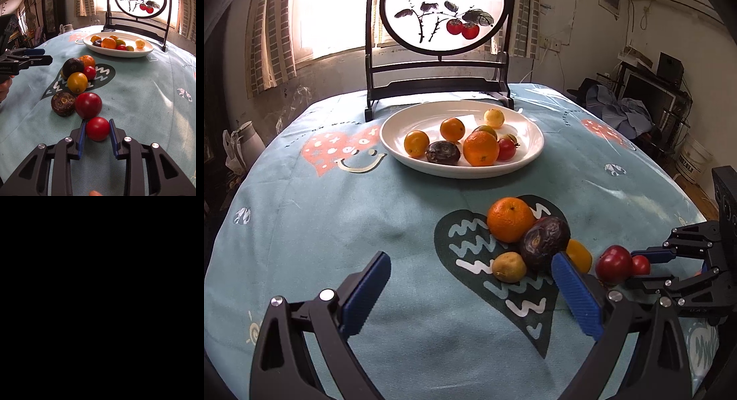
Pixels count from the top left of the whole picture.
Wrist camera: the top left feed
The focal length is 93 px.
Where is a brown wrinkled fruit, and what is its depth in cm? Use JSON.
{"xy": [63, 104], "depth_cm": 13.5}
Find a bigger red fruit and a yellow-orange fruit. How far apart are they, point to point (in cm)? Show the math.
Bigger red fruit: at (88, 105), depth: about 11.5 cm
Yellow-orange fruit: at (77, 82), depth: about 14.8 cm
Offset across the image: about 4.1 cm
Depth offset = 14.8 - 11.5 = 3.3 cm
Total distance = sqrt(offset across the image^2 + depth offset^2) = sqrt(4.1^2 + 3.3^2) = 5.3 cm
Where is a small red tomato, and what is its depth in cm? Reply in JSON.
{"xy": [98, 129], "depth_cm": 10.1}
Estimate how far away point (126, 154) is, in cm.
6.4
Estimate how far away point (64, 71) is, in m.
0.159
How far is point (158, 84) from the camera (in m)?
0.172
